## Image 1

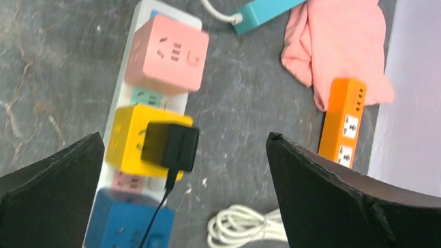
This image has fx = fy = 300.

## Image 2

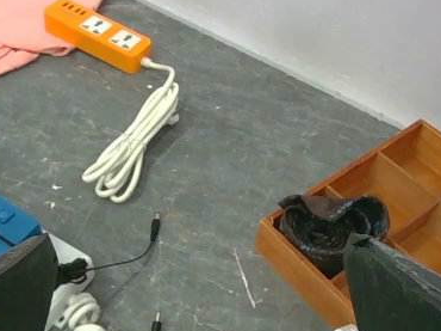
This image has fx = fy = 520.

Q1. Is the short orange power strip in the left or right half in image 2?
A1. left

